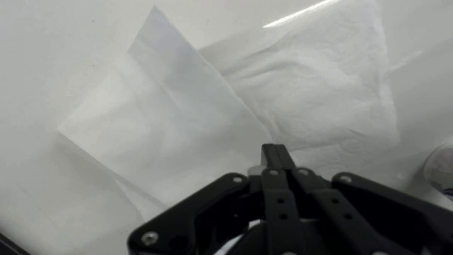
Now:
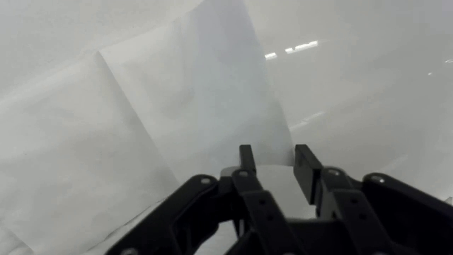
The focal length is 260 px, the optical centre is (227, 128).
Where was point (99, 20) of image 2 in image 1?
out of view
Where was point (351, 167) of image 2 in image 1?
out of view
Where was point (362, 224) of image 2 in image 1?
on the gripper
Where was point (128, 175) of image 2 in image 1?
[275, 91]
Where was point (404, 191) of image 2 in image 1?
on the gripper
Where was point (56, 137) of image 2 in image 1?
[221, 57]
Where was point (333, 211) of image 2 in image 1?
on the gripper
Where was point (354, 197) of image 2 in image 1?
on the gripper
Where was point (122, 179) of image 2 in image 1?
[271, 95]
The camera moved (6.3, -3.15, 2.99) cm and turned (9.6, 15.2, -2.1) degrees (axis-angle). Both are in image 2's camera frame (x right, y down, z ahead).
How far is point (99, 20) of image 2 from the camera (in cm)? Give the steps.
Match in image 1: out of view, so can't triangulate
Depth ~ 18.9 cm
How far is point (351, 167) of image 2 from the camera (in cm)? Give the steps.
Match in image 1: out of view, so can't triangulate
Depth ~ 30.7 cm
